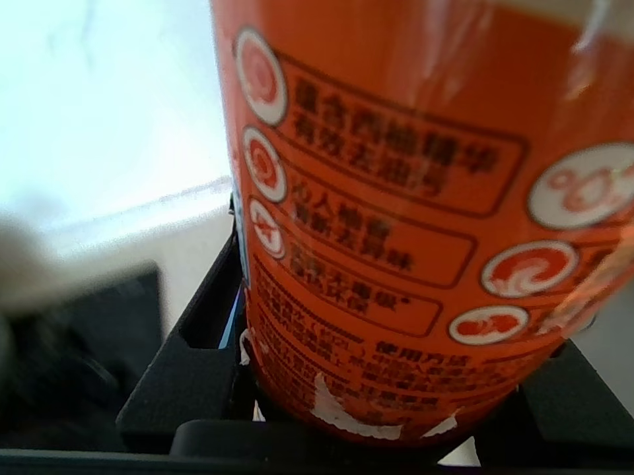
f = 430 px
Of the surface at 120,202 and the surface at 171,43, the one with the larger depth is the surface at 120,202.
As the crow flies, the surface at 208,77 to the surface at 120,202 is 21.4 centimeters.
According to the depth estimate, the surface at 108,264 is 61.9 centimeters from the camera.
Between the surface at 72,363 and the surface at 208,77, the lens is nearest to the surface at 208,77.
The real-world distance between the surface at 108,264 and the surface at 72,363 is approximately 14.4 centimeters.
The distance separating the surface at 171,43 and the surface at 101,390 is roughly 41.0 centimeters.
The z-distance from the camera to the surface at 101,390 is 51.9 centimeters.
